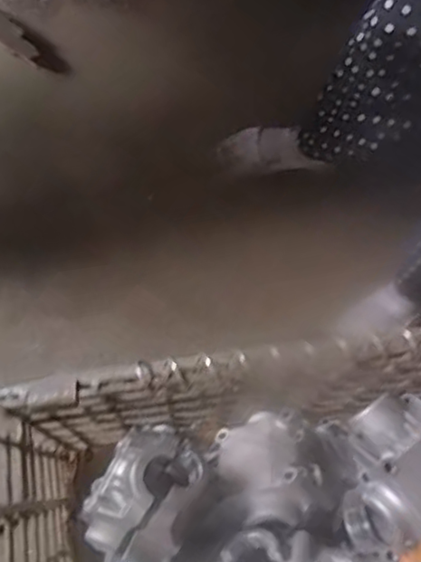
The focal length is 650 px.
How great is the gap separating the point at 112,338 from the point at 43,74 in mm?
508

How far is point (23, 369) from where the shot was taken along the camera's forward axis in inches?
41.00

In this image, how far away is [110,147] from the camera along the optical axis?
114.1 centimetres

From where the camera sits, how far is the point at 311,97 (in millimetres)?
1099

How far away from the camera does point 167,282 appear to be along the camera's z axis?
1108 millimetres

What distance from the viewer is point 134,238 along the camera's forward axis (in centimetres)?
111.7

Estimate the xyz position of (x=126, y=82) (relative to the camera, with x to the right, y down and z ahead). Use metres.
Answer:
(-0.144, -0.339, 1.137)

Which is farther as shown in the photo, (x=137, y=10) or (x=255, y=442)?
(x=137, y=10)

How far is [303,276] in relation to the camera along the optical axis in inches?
42.79

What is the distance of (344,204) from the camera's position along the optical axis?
1.093 metres

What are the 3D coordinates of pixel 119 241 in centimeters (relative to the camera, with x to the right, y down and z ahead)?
(-15.3, -6.7, 111.7)

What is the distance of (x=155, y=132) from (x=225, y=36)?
0.645 ft

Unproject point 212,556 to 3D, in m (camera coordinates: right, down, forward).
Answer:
(0.002, 0.282, 0.660)

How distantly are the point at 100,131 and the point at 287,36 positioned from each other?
352mm

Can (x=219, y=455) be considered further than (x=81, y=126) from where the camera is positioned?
No

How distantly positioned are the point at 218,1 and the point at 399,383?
28.42 inches

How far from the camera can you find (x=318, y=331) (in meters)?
1.048

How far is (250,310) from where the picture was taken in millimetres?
1086

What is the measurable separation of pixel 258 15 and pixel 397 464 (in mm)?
763

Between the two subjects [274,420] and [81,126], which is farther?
[81,126]

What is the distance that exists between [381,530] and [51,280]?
66.1 centimetres
